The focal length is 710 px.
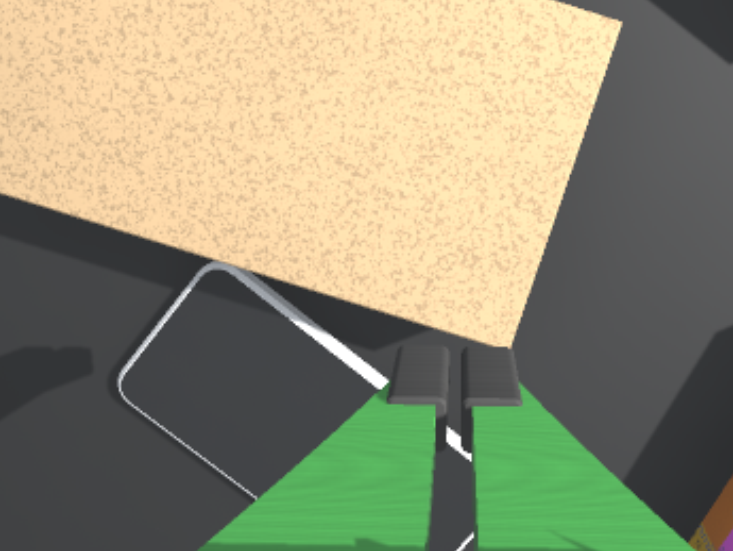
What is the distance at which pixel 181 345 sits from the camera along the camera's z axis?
280mm

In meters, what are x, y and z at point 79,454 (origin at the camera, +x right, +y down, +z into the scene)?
(-0.112, 0.069, 0.310)

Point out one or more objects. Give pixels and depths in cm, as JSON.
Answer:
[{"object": "box", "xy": [268, 90], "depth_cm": 20.6}, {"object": "phone", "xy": [268, 394], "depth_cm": 27.9}]

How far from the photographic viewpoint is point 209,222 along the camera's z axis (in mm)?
220

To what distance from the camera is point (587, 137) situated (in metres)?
0.239

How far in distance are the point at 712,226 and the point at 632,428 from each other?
83mm

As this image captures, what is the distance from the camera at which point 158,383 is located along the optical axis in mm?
286

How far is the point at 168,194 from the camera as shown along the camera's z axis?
0.220 meters

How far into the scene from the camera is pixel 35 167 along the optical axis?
0.225 m

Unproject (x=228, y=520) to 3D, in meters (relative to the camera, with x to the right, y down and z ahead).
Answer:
(-0.053, 0.096, 0.308)

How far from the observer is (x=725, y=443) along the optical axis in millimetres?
263

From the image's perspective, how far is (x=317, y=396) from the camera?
0.907ft
